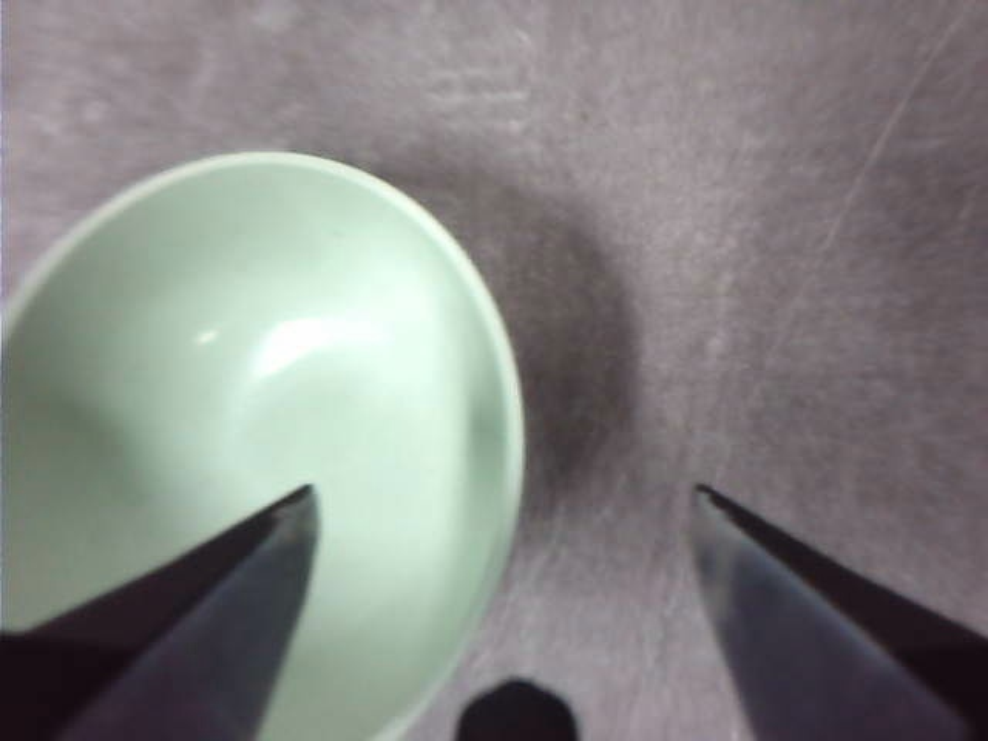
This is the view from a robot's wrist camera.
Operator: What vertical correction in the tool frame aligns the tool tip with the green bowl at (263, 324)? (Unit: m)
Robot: up: 0.014
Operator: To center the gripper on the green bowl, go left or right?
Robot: left
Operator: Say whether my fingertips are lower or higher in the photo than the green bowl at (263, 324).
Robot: lower
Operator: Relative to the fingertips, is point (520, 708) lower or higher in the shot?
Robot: lower
